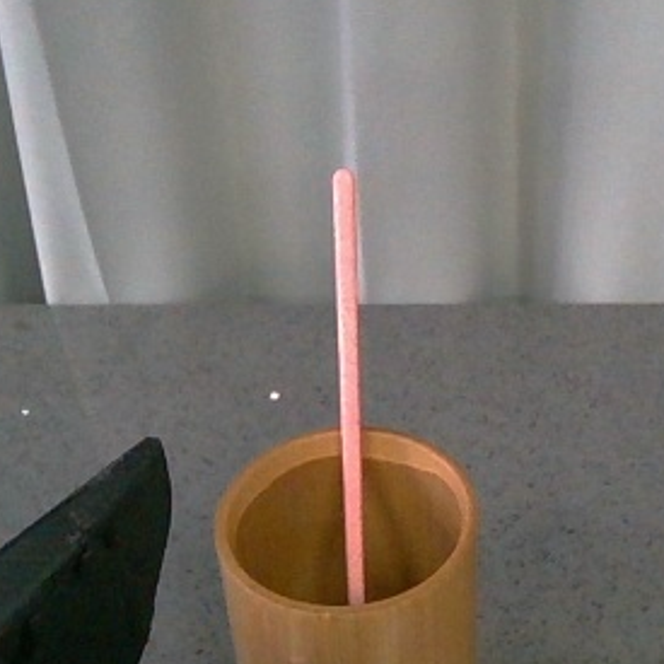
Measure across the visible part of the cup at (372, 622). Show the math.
Real size: about 7.4 cm
Opposite edges: (230, 622), (474, 622)
Apparent size = 474 - 230 = 244 px
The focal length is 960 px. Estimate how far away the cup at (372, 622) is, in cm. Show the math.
Distance = focal length * real size / apparent size = 960 * 7.4 / 244 = 29.1 cm
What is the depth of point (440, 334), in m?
0.608
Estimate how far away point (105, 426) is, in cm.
53.4
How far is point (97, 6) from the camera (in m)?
0.534
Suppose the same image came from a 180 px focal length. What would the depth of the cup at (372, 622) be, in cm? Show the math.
Distance = focal length * real size / apparent size = 180 * 7.4 / 244 = 5.5 cm
